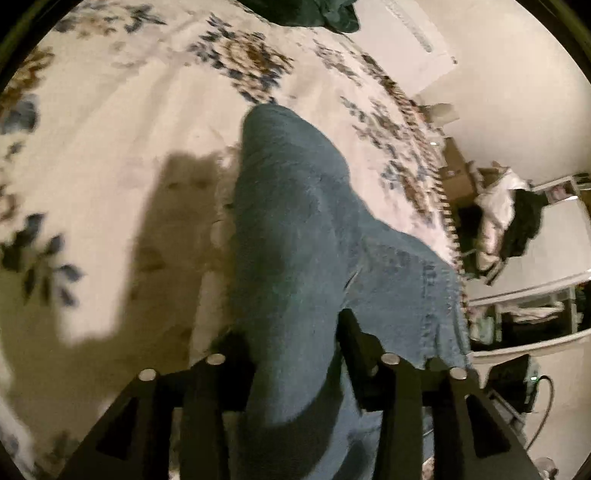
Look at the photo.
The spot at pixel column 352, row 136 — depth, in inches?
14.3 inches
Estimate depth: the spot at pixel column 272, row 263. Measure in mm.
97 millimeters
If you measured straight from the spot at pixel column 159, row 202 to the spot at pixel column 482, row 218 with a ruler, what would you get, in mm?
2041 millimeters
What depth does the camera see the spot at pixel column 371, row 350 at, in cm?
8.4 centimeters
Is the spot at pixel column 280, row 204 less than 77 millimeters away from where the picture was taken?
no
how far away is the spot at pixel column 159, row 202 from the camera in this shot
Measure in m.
0.157 meters
